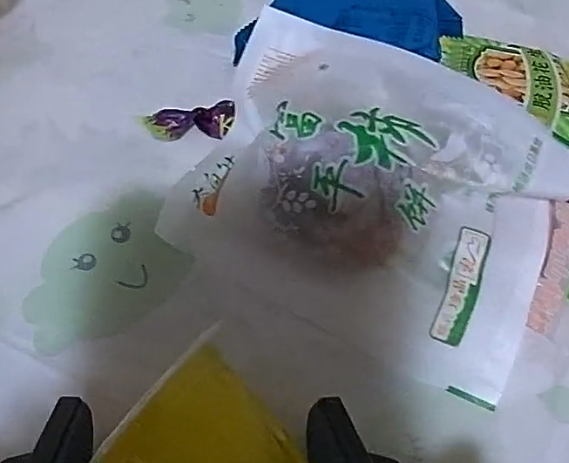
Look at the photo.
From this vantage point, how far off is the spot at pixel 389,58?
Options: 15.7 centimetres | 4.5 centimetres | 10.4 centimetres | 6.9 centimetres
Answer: 15.7 centimetres
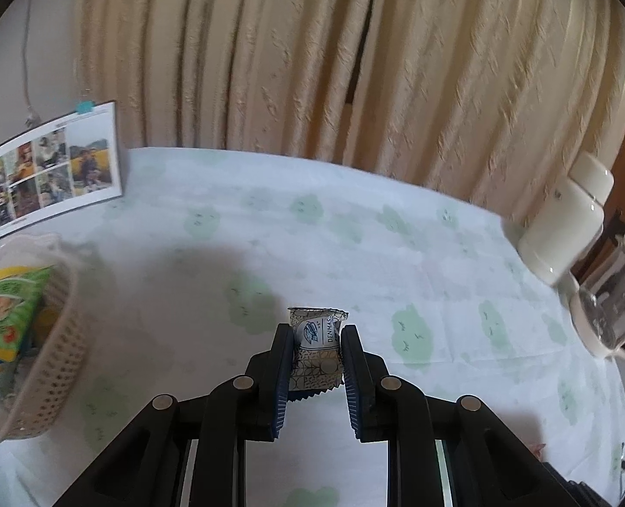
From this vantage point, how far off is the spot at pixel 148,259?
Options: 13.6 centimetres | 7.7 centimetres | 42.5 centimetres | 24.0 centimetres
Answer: 24.0 centimetres
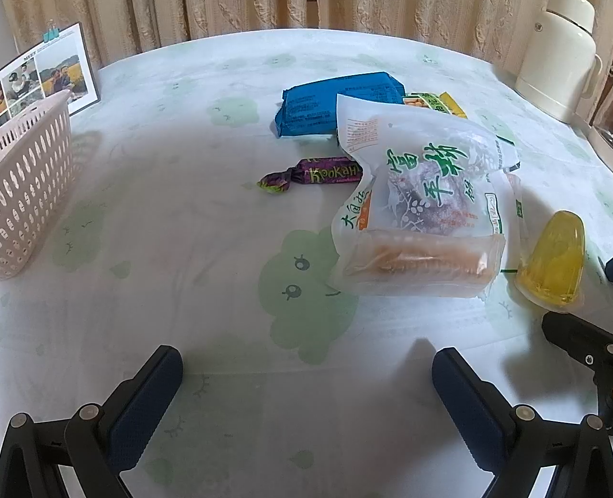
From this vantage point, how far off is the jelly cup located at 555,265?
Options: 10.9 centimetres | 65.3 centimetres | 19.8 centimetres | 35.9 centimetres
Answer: 10.9 centimetres
